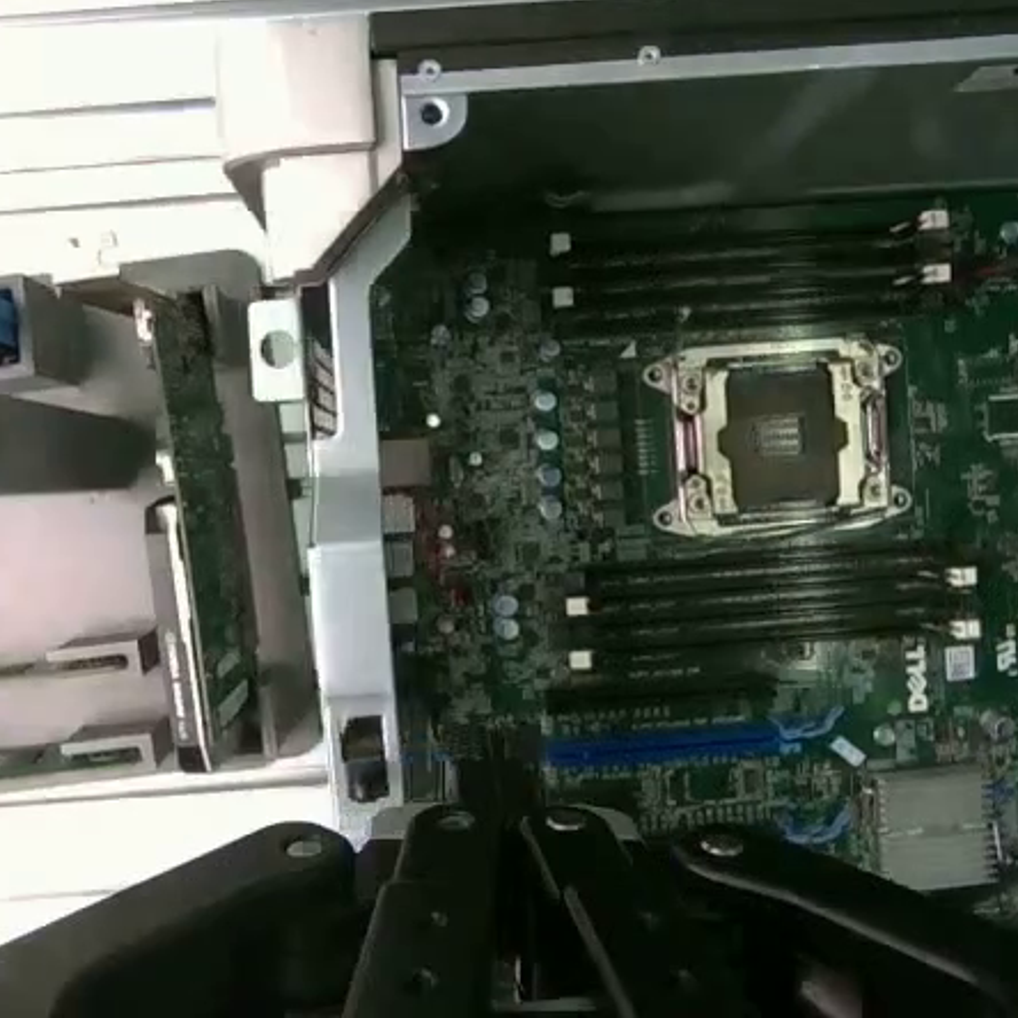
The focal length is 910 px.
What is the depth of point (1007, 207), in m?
0.36
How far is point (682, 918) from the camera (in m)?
0.09
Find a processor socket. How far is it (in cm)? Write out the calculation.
Pixel: (778, 423)
Endpoints: (672, 443), (885, 429)
Size in pixels = √((885 − 672)² + (443 − 429)²) = 213 px
True size ≈ 8.5 cm
Distance = focal length × true size / size in pixels = 910 × 8.5 / 213 = 36.3 cm
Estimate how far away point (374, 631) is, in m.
0.21
